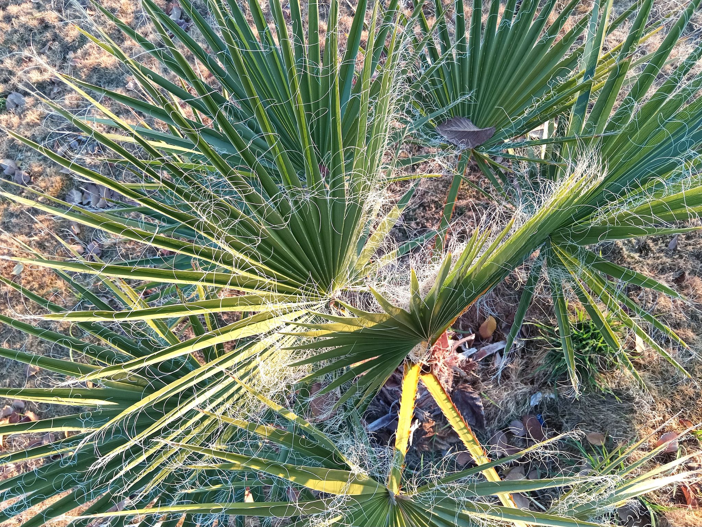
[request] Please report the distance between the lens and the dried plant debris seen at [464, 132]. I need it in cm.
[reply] 83.0 cm.
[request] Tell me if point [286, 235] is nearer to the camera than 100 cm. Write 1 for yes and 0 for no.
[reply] 1
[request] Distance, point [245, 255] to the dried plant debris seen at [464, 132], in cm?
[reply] 43.6 cm or so.
